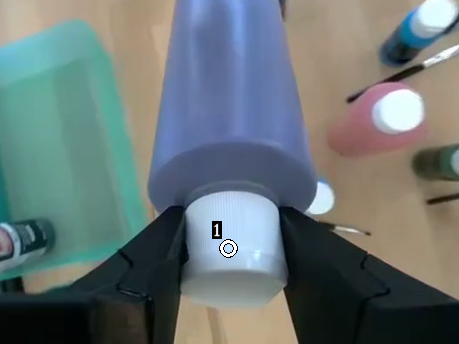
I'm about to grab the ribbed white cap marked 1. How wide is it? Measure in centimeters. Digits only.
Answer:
2.3
